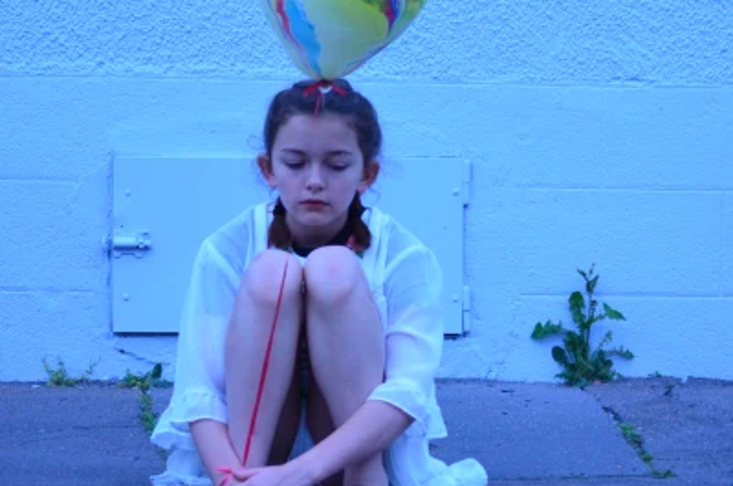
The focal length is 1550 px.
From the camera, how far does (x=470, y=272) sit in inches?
229

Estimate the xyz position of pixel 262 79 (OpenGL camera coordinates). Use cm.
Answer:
(-39, 61, -580)

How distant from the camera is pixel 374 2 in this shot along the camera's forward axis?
3707mm

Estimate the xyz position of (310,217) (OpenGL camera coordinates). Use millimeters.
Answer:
(-137, 63, -3805)

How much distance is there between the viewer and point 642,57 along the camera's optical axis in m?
5.84

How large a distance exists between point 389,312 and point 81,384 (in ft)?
7.32

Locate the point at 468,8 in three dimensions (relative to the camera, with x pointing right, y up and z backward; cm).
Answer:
(38, 88, -582)

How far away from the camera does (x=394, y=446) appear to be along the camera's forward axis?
12.8 feet

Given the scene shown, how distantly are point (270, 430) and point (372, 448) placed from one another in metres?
0.26

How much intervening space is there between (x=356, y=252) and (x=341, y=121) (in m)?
0.34

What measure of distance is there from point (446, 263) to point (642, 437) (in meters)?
1.17

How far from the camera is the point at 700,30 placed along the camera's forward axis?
230 inches

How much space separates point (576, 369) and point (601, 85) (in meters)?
1.08

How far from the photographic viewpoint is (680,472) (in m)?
4.39

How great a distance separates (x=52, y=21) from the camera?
5.77 m

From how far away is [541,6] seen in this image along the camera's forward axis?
5.82 metres

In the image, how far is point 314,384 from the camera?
12.7 ft
